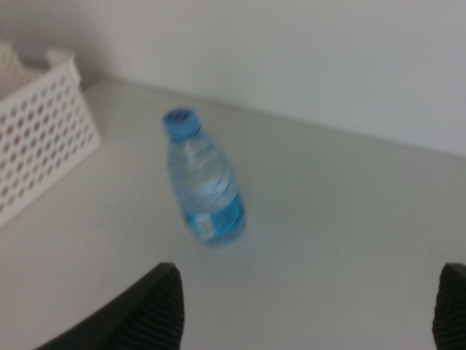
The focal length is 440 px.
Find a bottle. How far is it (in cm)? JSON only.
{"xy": [205, 186], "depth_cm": 42.5}
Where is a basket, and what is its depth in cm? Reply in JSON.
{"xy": [37, 134], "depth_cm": 54.3}
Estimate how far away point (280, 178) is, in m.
0.56
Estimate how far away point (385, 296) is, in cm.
41.9
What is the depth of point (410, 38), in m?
0.48
